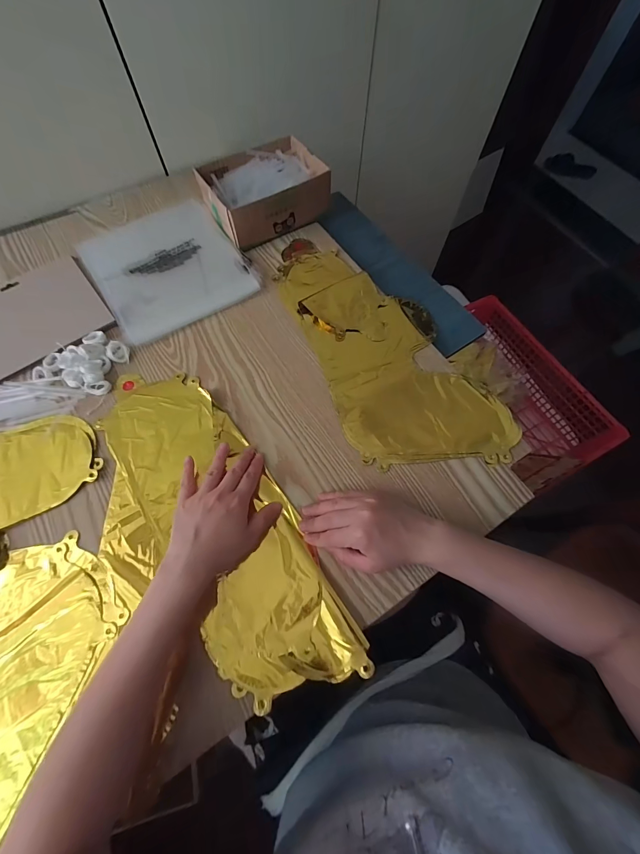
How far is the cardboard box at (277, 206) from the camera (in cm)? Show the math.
Edges: (211, 213), (328, 167)
Physical size ≈ 20.7 cm
Size in the image = √((328 − 211)² + (213 − 167)²) = 126 px
Focal length ≈ 330 px
Distance from the camera = focal length × physical size / size in the image = 330 × 20.7 / 126 = 54.2 cm
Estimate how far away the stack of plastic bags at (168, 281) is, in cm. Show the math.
Edges: (103, 299), (230, 240)
Physical size ≈ 22.1 cm
Size in the image = √((230 − 103)² + (299 − 240)²) = 140 px
Distance from the camera = focal length × physical size / size in the image = 330 × 22.1 / 140 = 52.1 cm
